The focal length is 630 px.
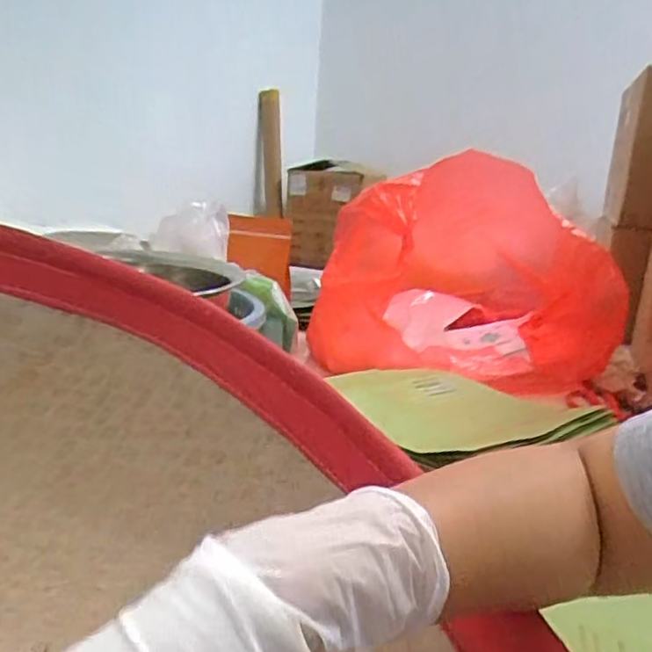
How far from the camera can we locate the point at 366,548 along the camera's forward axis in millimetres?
216

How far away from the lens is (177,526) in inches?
16.20

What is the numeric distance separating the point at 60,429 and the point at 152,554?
119 mm

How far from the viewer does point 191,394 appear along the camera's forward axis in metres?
0.446

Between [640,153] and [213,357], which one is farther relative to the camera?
[640,153]

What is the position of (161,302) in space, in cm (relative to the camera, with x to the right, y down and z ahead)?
(-11.8, -1.7, 45.0)

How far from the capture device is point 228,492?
1.380 feet

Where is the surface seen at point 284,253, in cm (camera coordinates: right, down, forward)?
(-7.2, -12.5, 109.0)

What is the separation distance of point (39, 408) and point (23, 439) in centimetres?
2.4

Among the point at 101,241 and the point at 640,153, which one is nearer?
the point at 101,241

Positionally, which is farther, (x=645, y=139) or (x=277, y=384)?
(x=645, y=139)

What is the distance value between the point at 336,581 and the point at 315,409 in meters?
0.214

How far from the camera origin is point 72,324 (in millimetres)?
464

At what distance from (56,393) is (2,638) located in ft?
0.544

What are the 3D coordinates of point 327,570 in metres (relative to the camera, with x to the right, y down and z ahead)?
(0.000, 0.078, 0.202)

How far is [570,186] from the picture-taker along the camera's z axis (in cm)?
135.2

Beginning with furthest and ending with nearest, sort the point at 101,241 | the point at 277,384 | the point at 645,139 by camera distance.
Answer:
the point at 645,139
the point at 101,241
the point at 277,384

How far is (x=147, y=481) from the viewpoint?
43.0 centimetres

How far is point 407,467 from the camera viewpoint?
39.6 cm

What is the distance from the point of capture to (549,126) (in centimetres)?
132.6

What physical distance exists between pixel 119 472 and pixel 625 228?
1.009 m

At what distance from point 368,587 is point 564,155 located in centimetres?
130.0

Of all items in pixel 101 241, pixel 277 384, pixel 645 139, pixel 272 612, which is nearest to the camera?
pixel 272 612
